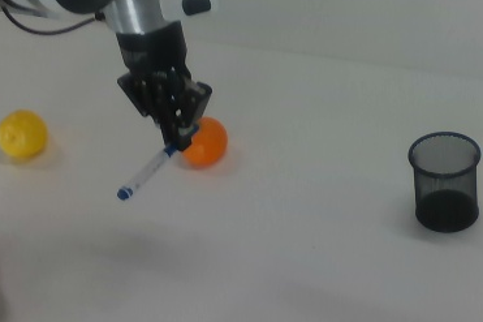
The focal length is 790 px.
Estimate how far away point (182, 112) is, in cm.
97.1
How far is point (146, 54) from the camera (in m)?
0.887
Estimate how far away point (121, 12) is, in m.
0.855
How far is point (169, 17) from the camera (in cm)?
87.1
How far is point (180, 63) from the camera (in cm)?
91.3
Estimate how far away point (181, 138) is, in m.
0.976
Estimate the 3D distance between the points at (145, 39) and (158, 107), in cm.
11.3
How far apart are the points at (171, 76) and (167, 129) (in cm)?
9.5
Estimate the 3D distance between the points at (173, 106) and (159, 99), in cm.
1.9
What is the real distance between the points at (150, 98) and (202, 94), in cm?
7.4
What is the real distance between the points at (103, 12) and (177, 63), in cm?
10.0
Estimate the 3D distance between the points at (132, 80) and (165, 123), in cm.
6.7
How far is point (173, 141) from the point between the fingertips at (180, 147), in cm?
1.2
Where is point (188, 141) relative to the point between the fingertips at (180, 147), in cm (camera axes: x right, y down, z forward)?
1.3, -1.0, -2.2
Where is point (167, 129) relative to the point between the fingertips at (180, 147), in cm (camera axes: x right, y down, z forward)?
-1.4, -2.4, -1.4
